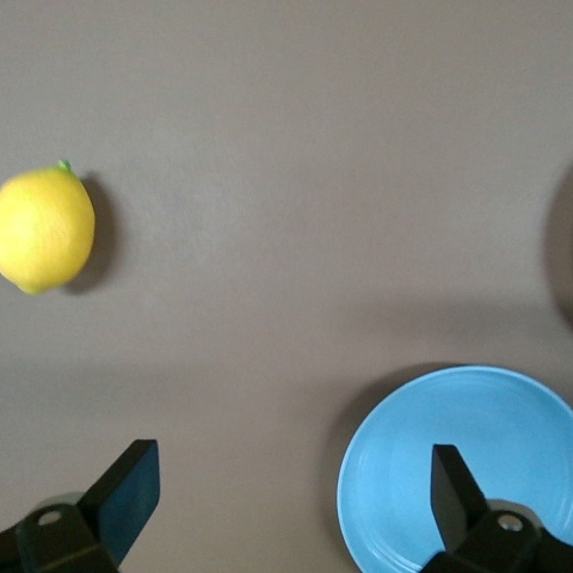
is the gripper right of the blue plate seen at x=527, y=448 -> no
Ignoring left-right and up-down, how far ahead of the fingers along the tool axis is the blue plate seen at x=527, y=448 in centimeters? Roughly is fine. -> about 19 cm
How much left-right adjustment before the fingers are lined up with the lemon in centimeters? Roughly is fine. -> 17 cm left
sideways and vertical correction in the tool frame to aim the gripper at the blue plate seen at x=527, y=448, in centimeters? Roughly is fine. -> 17 cm right, then 8 cm down
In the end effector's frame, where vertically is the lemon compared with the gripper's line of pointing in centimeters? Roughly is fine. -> 10 cm up
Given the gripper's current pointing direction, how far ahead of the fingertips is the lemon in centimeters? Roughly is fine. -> about 14 cm
